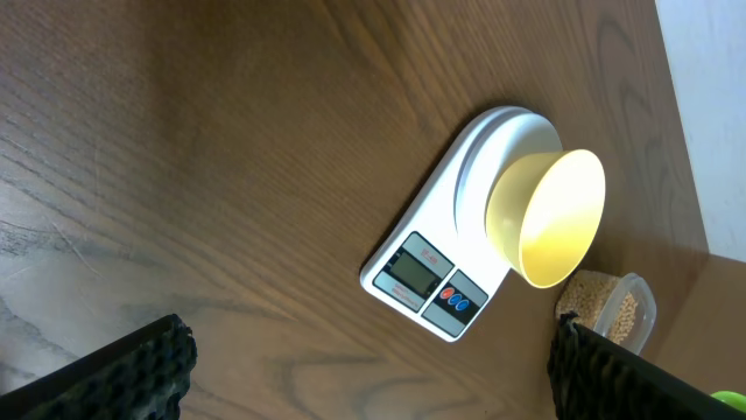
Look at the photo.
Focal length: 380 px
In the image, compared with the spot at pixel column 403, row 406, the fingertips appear higher.
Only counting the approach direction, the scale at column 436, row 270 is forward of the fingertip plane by 0.206 m.
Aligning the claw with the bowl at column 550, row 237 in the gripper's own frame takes 0.168 m to the right and 0.111 m down.
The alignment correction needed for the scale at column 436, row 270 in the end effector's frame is 0.053 m to the right and 0.121 m down.
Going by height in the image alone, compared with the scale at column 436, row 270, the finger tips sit lower.
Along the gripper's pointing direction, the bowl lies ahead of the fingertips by 0.245 m.
